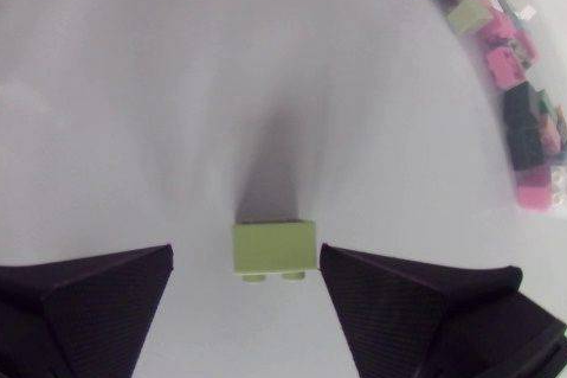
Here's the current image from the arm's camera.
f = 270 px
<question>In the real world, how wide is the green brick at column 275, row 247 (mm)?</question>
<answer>19 millimeters</answer>
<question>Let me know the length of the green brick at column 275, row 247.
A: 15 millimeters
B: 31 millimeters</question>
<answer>B</answer>
